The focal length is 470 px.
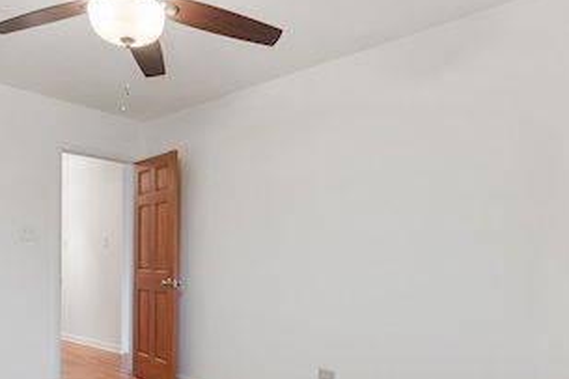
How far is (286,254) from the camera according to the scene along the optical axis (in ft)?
11.7

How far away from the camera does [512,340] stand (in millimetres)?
2543

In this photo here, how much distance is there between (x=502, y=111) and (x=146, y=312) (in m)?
3.39

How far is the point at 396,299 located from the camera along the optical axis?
9.75ft

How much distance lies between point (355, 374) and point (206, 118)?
8.29 feet

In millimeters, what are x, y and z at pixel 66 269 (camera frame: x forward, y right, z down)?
(6210, -3056, 1139)

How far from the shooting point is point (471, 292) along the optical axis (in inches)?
107

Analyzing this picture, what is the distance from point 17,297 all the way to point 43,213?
0.74m

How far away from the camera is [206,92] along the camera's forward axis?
13.3 feet

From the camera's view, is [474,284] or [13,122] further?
[13,122]

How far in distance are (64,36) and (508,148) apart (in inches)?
106

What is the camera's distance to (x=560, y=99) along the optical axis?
102 inches

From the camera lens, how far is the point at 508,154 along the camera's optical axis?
2.71m

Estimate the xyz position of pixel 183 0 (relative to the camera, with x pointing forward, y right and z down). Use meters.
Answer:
(1.92, -0.40, -0.71)

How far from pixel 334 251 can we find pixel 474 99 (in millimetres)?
1260

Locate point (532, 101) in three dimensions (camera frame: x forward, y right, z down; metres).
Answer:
(2.68, 1.29, -0.43)

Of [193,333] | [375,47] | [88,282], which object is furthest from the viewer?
[88,282]

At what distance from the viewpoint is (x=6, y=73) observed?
11.7 feet

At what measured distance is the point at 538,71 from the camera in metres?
2.68

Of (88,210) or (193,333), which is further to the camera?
(88,210)

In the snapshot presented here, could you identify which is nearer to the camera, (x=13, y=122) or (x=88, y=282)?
(x=13, y=122)

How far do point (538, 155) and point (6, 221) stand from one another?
3.77m

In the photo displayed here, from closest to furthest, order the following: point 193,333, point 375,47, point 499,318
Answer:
1. point 499,318
2. point 375,47
3. point 193,333
